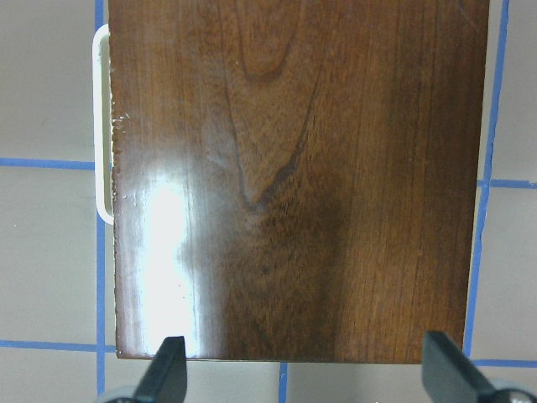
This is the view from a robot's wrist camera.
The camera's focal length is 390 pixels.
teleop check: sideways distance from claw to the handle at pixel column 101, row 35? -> left by 0.153 m
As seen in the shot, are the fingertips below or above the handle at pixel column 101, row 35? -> below
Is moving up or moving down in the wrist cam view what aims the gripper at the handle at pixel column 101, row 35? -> up
